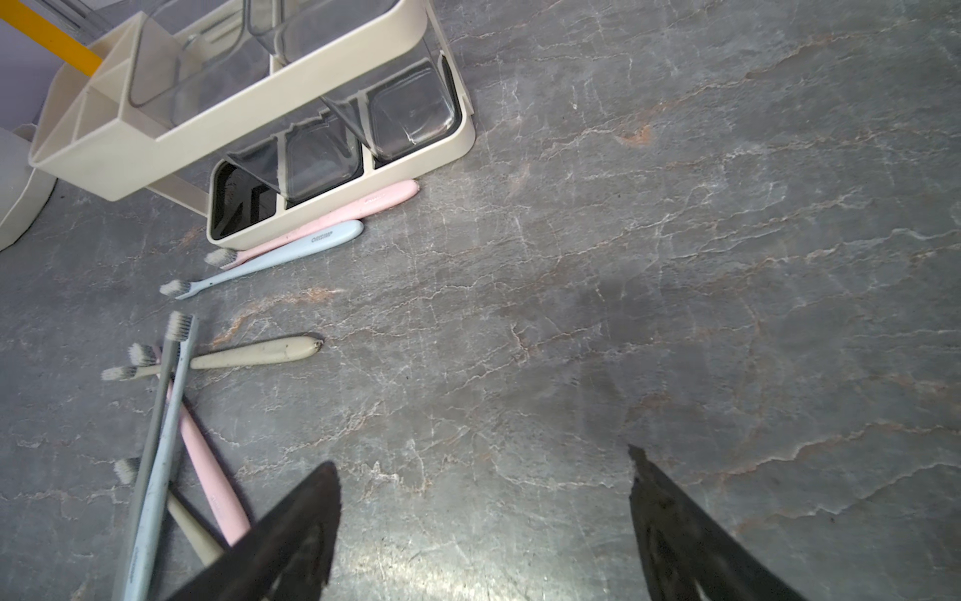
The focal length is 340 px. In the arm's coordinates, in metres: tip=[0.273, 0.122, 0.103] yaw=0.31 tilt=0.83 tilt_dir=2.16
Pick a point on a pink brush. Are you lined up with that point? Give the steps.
Pink brush: pixel (388, 197)
Spot straight below the gripper: (534, 451)
Gap right in the image ≈ -0.098 m
Gap up in the image ≈ 0.156 m
Image right, in the arm's axes = (cos(yaw), sin(yaw)) = (cos(0.31), sin(0.31)) = (0.952, 0.305)
Image up, in the arm's axes = (-sin(yaw), cos(yaw)) = (-0.305, 0.952)
Move = gap right × image right + gap up × image up = -0.098 × (0.952, 0.305) + 0.156 × (-0.305, 0.952) = (-0.141, 0.119) m
Target = tip + move = (0.273, 0.122) + (-0.141, 0.119) = (0.132, 0.241) m
Length of the move = √((-0.141)² + 0.119²) = 0.185 m
Lined up (within 0.02 m)? 0.185 ≥ 0.02, so no
